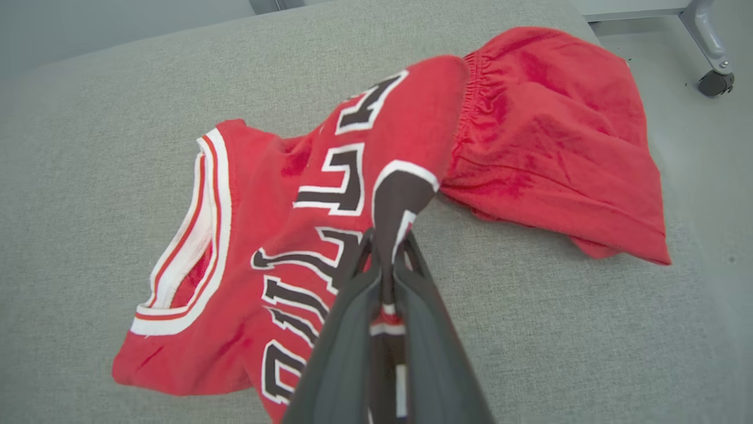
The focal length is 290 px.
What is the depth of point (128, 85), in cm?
30.1
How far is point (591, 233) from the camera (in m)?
0.171
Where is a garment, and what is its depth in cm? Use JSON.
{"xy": [508, 125], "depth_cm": 17.9}
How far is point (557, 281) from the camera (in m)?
0.199
